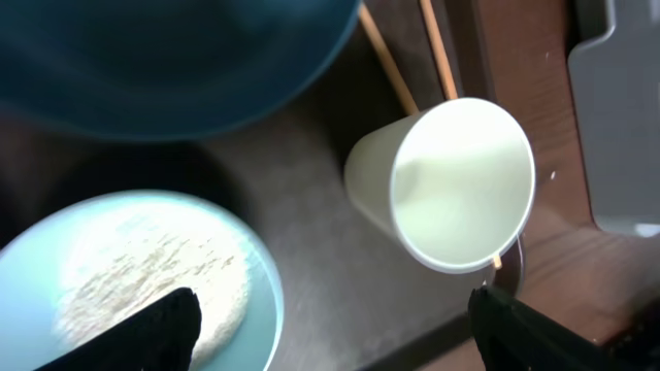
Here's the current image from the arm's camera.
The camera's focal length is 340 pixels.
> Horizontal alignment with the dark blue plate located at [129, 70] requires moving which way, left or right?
Left, judging by the image.
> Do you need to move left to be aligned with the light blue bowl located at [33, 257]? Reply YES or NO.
YES.
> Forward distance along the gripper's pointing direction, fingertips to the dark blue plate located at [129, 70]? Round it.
Around 11 cm to go.
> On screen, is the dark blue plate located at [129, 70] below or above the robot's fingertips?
The dark blue plate located at [129, 70] appears above the robot's fingertips in the camera image.
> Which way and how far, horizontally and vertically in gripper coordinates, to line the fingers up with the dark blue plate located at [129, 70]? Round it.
Shift 10 cm to the left and 5 cm up.
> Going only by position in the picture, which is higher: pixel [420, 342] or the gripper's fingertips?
In the picture, the gripper's fingertips appear higher than pixel [420, 342].
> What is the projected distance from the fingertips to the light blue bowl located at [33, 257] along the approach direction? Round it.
4 cm in the pointing direction.
